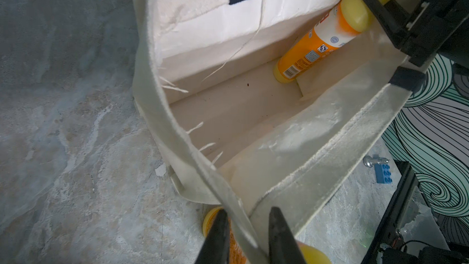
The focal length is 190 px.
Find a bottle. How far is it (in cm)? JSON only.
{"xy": [348, 18], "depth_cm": 24.7}
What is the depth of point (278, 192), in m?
0.12
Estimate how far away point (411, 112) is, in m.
0.56
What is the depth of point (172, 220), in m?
0.27
